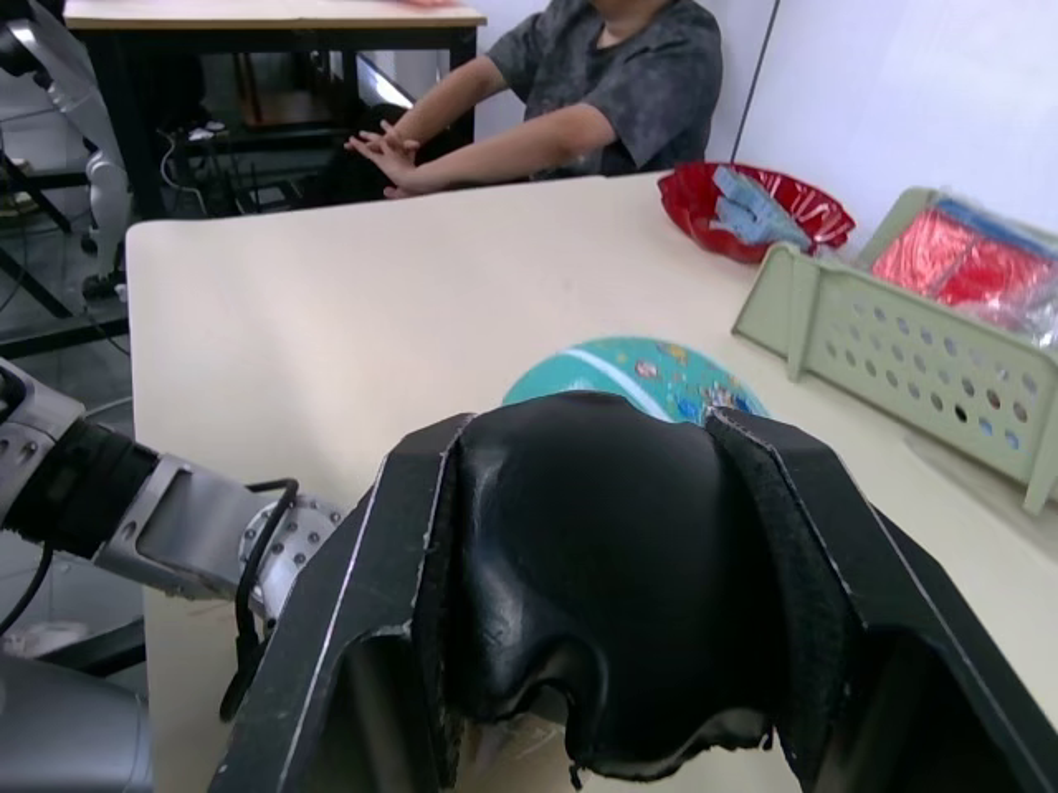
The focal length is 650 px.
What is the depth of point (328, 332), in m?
0.584
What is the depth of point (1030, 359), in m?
0.462
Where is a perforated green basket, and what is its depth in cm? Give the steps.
Position in the image: (971, 384)
Edges: (889, 412), (946, 310)
Size in the image = √((946 - 889)² + (412 - 310)²) = 117 px
Physical size ≈ 9.8 cm
Depth = focal length · physical size / size in the image = 650 · 9.8 / 117 = 54.4 cm
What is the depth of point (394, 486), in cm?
7.0
